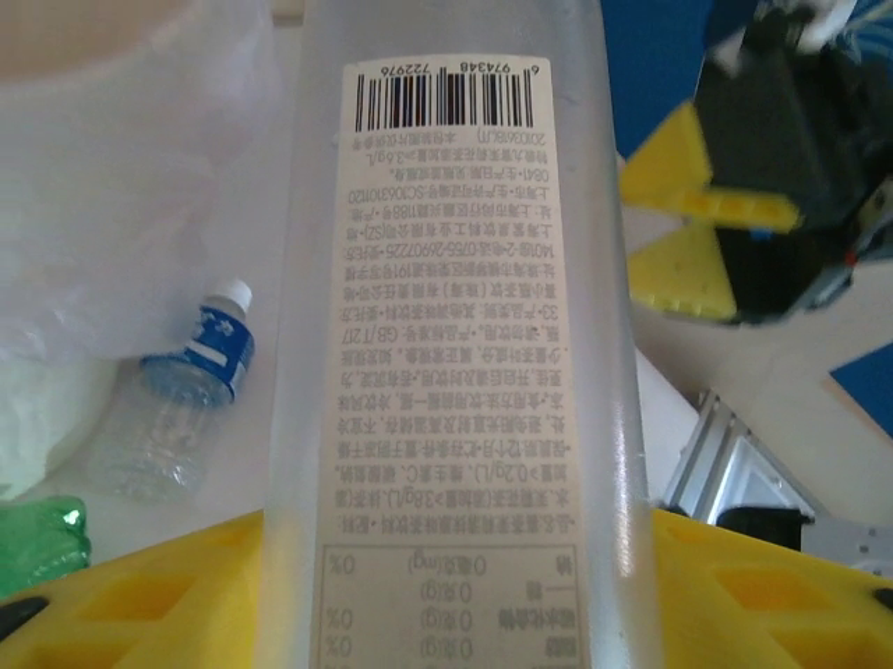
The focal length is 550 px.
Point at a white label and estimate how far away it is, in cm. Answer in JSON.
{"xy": [451, 558], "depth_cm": 6.6}
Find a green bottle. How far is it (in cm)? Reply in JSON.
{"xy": [45, 544], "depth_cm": 26.9}
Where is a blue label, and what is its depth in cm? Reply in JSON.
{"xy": [221, 347], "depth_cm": 35.6}
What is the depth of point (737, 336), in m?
0.670
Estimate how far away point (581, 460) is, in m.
0.071
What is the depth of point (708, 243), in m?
0.283
